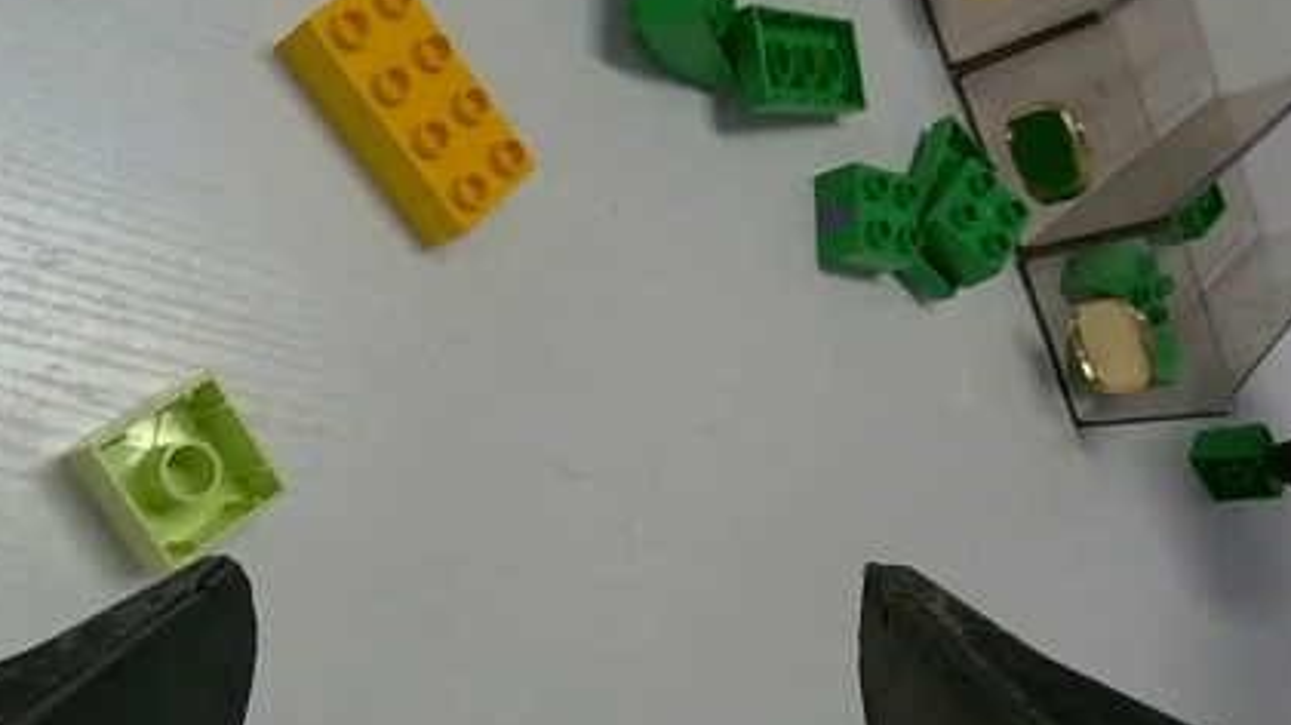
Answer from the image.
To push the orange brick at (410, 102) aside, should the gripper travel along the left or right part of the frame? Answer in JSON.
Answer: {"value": "left"}
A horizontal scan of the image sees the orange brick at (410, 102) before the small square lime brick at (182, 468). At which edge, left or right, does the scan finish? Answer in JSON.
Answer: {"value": "left"}
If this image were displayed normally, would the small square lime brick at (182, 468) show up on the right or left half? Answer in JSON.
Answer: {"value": "left"}
